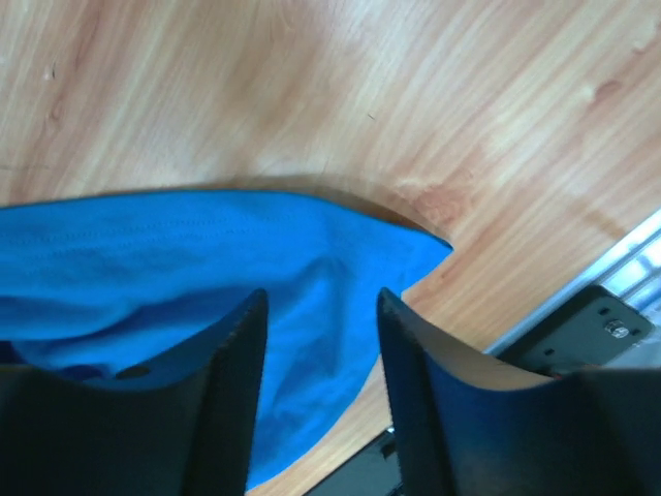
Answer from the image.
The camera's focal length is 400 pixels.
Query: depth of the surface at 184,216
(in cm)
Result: 16.4 centimetres
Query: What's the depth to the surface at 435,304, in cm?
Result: 22.3 centimetres
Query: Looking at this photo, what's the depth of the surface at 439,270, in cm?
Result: 20.7 centimetres
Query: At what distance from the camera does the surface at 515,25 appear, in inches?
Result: 5.6 inches
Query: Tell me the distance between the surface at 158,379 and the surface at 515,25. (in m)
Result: 0.158 metres
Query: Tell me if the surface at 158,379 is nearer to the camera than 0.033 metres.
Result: Nope
